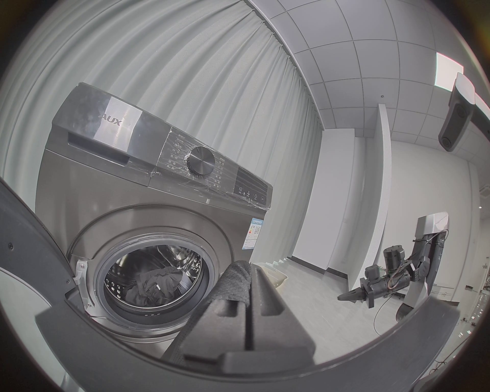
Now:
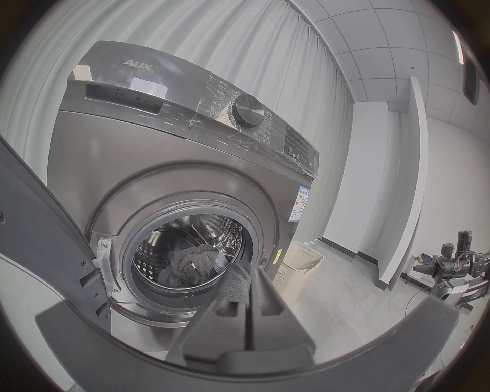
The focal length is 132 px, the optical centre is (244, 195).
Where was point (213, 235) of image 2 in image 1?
[179, 258]
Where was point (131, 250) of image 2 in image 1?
[104, 271]
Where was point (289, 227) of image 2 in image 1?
[242, 253]
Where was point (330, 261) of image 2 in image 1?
[299, 279]
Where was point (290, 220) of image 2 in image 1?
[244, 247]
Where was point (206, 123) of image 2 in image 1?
[164, 174]
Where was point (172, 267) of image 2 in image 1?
[139, 287]
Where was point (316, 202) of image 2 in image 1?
[284, 223]
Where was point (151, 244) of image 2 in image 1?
[119, 264]
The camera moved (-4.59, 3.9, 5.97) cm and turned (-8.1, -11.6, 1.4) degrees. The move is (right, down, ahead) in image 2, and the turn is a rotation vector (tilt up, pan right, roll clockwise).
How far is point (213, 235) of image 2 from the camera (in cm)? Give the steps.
Same point in image 1: (179, 258)
Lens distortion: too large to triangulate
Estimated depth ≈ 63.1 cm
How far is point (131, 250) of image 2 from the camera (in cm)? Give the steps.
Same point in image 1: (104, 271)
Lens distortion: too large to triangulate
Estimated depth ≈ 17.1 cm
